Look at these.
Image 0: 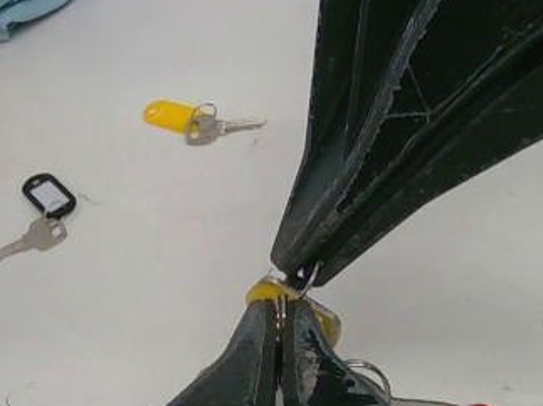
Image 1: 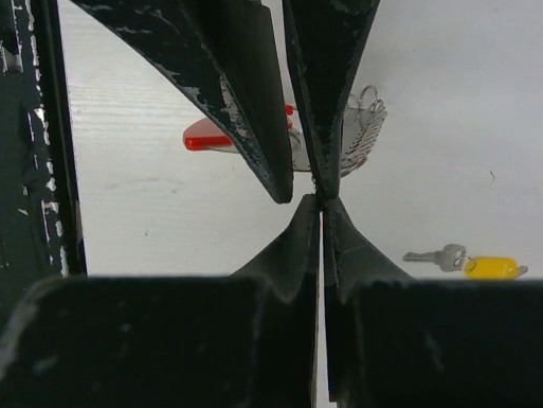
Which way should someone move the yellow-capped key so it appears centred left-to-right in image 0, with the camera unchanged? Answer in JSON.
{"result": "right"}

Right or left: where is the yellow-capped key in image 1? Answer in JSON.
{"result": "right"}

